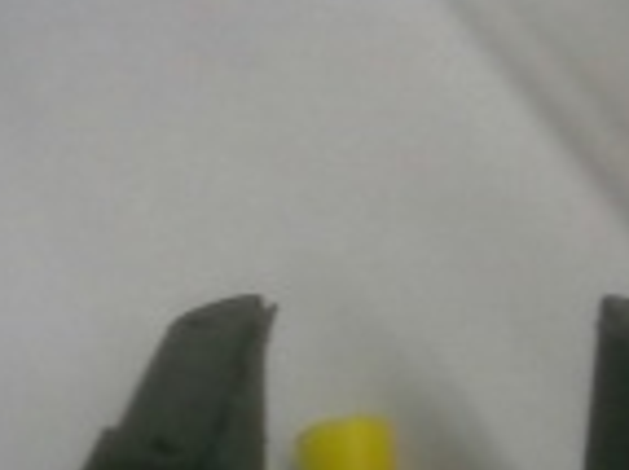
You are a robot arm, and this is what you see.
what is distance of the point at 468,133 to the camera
The z-distance from the camera to the point at 468,133 is 0.150m.
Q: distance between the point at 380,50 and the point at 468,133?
The Euclidean distance from the point at 380,50 to the point at 468,133 measures 0.021m.
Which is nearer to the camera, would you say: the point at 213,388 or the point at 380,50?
In the comparison between the point at 213,388 and the point at 380,50, the closer to the camera is the point at 213,388.
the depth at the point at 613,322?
The point at 613,322 appears at a camera distance of 0.094m.
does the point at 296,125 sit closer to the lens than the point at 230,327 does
no
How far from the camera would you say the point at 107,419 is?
In this image, the depth of the point at 107,419 is roughly 0.129m.
